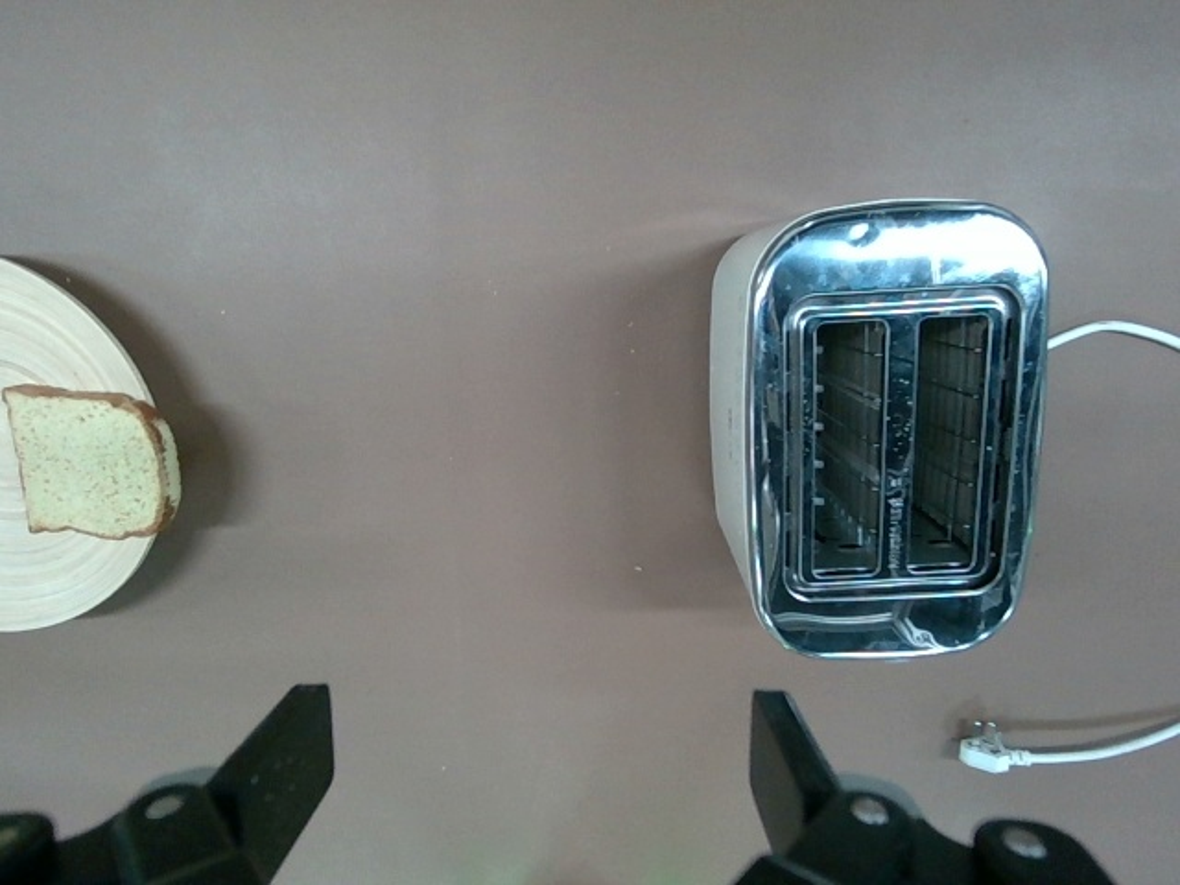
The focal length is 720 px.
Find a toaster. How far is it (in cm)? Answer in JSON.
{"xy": [878, 332], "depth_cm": 36.9}
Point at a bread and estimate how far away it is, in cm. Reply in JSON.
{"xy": [96, 452], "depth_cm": 52.0}
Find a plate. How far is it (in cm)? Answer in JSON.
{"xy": [56, 572], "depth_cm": 57.1}
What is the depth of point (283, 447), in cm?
56.3
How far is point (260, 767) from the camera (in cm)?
11.8
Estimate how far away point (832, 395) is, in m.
0.42
